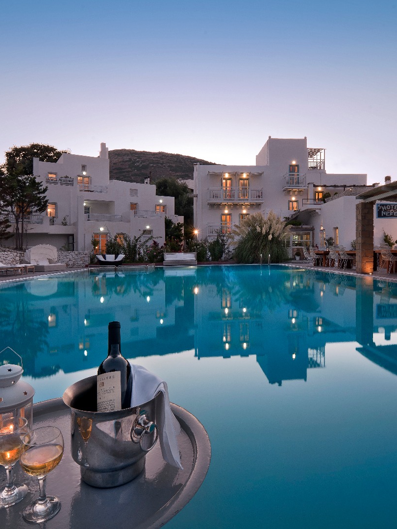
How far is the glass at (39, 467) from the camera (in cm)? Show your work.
Edges: (43, 427), (38, 522)
True size: about 18.7 cm
Apparent size = sqrt((43 - 38)^2 + (522 - 427)^2) = 95 px
Focal length: about 350 px
Depth = focal length * true size / apparent size = 350 * 18.7 / 95 = 68.9 cm
